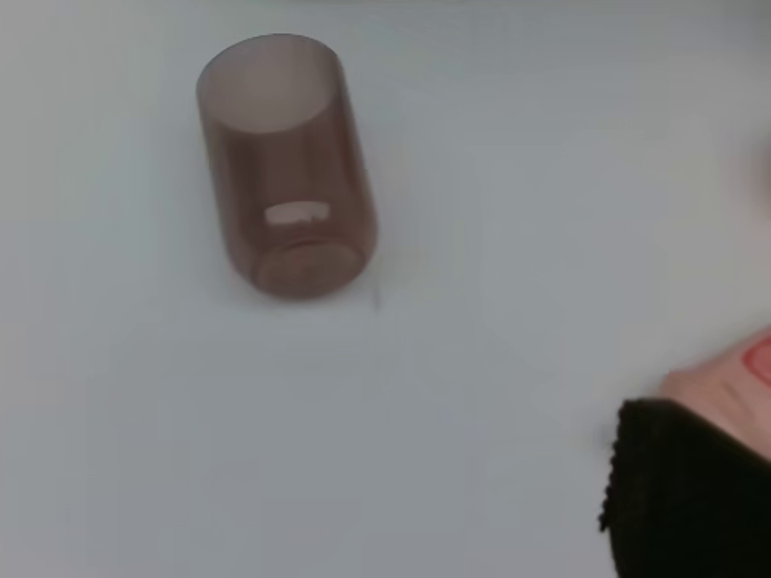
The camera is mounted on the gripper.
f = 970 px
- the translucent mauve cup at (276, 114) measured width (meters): 0.064
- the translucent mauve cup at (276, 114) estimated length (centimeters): 11.8
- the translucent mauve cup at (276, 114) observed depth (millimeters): 410
